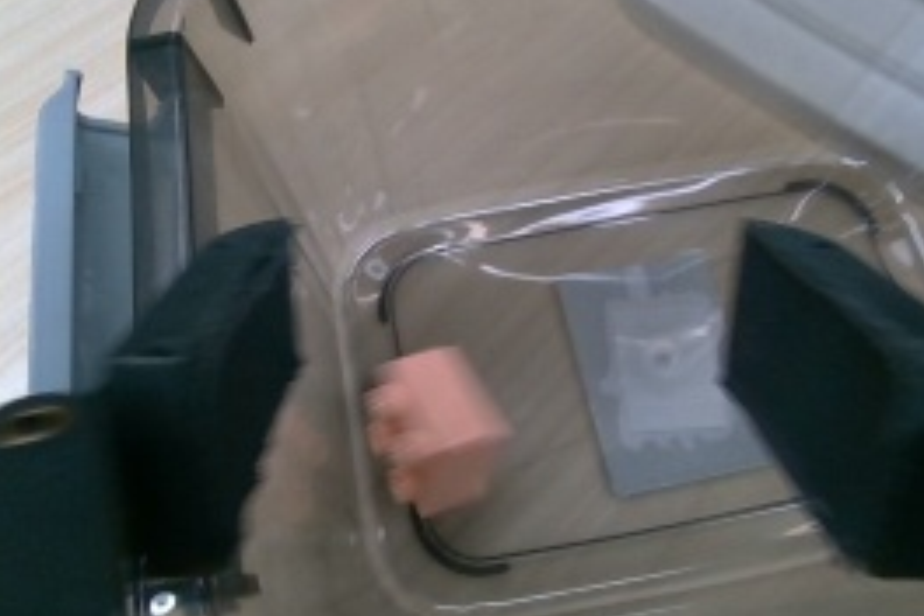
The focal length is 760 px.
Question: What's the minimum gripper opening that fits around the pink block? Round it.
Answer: around 0.03 meters

